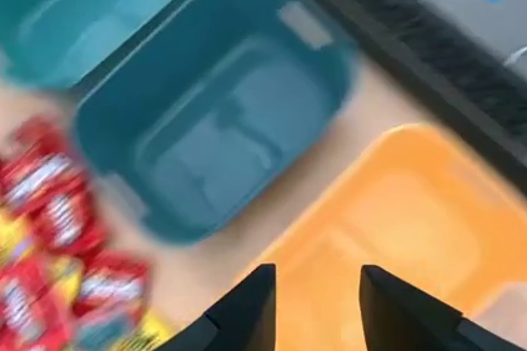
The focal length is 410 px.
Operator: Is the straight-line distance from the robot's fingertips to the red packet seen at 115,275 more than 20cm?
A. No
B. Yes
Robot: B
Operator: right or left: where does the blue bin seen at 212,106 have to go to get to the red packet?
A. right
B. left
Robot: B
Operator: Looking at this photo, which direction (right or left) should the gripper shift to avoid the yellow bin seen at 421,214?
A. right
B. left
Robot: B
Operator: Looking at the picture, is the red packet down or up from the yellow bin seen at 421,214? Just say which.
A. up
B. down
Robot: B
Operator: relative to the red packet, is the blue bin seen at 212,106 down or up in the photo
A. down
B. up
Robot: B
